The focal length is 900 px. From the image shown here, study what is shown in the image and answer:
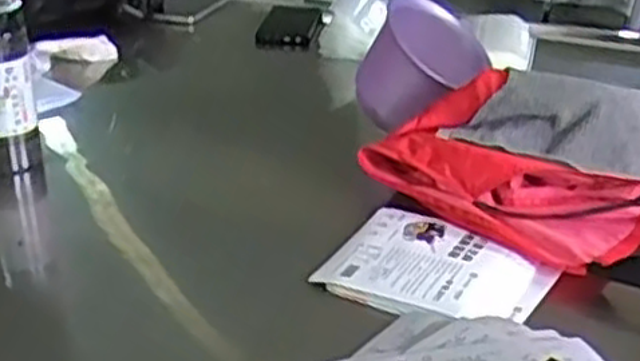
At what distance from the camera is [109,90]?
119.3 centimetres

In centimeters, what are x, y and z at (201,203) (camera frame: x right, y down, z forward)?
(-17.3, 3.5, 134.0)

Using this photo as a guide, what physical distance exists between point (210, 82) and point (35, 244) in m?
0.495

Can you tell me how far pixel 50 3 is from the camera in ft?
4.250

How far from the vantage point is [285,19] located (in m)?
1.290

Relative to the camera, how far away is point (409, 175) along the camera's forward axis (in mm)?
805

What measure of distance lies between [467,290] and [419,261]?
5.8 centimetres

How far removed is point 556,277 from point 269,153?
693mm

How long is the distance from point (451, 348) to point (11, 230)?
0.501m

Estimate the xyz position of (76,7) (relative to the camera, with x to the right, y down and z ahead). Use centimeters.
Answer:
(-33.1, -23.7, 127.1)

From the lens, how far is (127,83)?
1.198m

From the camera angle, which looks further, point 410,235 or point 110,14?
point 110,14

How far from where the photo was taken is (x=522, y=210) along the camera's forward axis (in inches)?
30.75

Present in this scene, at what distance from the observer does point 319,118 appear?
125.6cm

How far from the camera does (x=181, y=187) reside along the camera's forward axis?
1.329 metres

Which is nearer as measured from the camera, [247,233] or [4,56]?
[4,56]

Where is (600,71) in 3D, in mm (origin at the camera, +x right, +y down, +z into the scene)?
(390, -152, 1234)

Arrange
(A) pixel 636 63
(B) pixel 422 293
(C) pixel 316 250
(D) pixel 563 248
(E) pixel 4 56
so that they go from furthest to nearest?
(C) pixel 316 250 → (A) pixel 636 63 → (E) pixel 4 56 → (D) pixel 563 248 → (B) pixel 422 293

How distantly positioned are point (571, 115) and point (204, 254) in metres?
0.730

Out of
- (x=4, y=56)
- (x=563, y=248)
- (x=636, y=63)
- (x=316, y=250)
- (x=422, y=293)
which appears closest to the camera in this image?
(x=422, y=293)

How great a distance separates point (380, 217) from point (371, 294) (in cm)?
11.8

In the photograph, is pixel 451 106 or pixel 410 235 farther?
pixel 451 106

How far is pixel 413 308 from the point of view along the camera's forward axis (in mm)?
650
